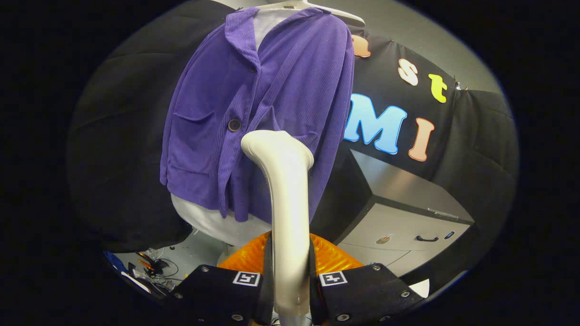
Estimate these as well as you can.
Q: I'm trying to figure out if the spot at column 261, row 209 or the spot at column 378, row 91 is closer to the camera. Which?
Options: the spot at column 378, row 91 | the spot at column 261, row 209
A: the spot at column 261, row 209
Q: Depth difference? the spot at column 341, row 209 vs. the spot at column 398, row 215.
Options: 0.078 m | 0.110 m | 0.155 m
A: 0.110 m
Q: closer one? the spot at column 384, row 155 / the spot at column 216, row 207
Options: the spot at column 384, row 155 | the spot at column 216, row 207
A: the spot at column 216, row 207
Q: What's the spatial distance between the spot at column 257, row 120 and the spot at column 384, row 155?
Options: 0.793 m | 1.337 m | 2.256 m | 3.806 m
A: 0.793 m
